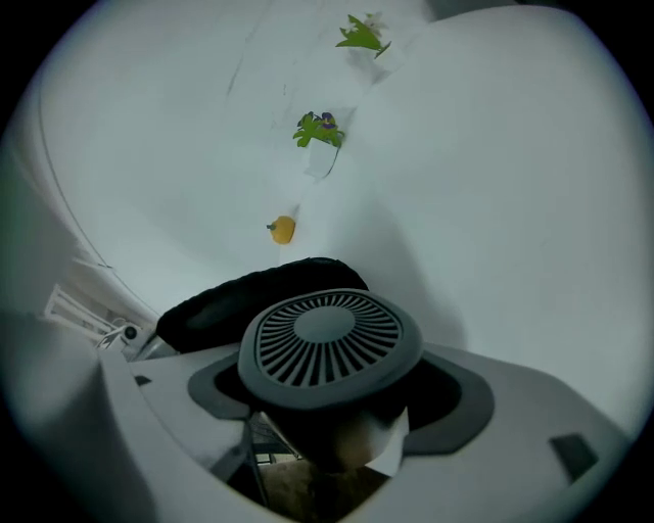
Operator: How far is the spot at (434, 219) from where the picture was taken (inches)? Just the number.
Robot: 4.1
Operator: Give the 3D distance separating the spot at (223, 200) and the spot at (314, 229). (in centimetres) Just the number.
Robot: 39.6
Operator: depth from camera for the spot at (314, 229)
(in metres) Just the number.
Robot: 0.341
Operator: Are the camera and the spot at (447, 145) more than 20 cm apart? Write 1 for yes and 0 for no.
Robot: 0
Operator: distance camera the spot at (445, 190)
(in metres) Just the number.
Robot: 0.098
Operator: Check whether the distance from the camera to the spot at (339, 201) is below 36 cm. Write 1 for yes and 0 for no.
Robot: 1
